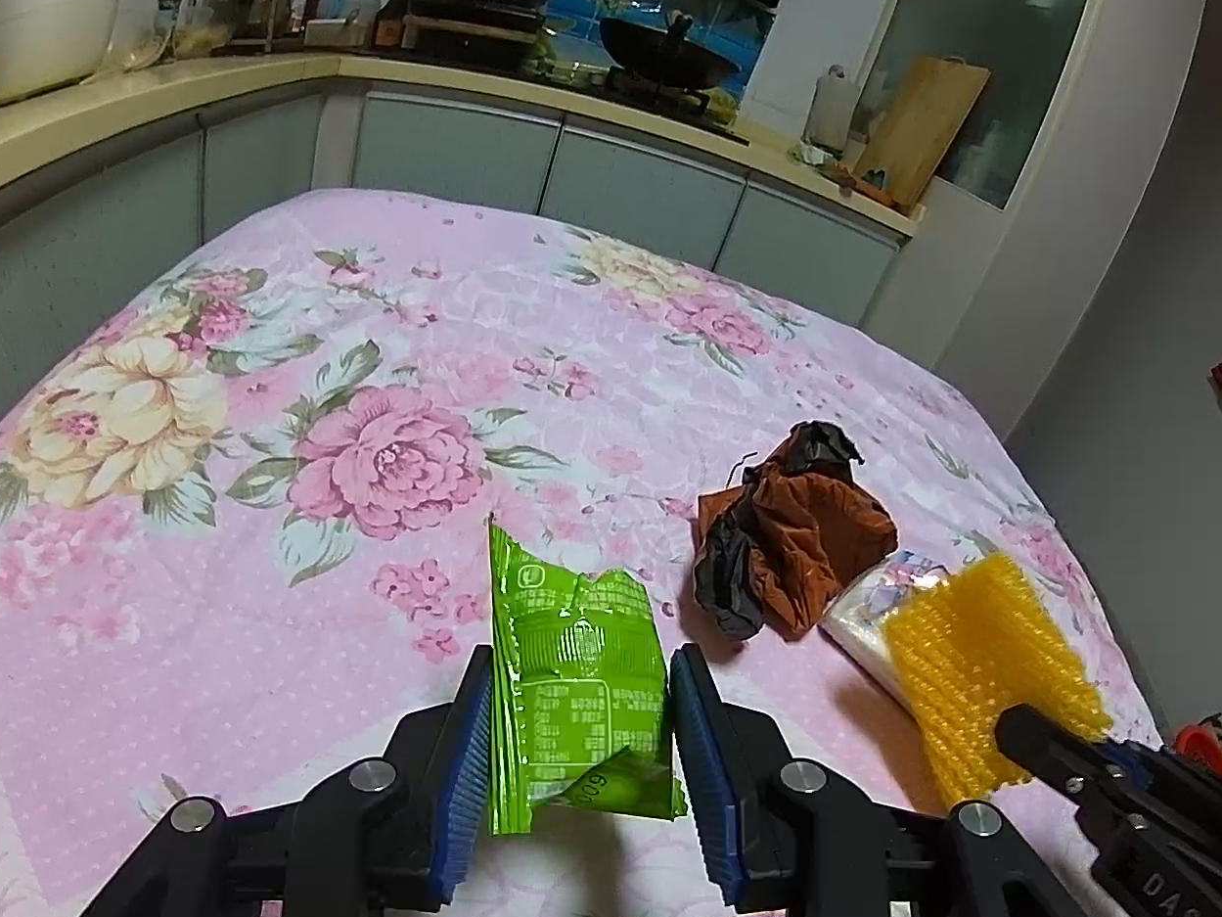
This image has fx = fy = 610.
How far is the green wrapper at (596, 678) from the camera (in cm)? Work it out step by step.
Physical span ≈ 3.1 cm
Endpoints: (496, 678), (664, 678)
Span in the image = 664 - 496 = 168 px
Depth = focal length · physical span / span in the image = 610 · 3.1 / 168 = 11.3 cm
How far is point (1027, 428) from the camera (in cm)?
204.5
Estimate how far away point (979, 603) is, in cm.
16.6
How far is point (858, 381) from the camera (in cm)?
40.9
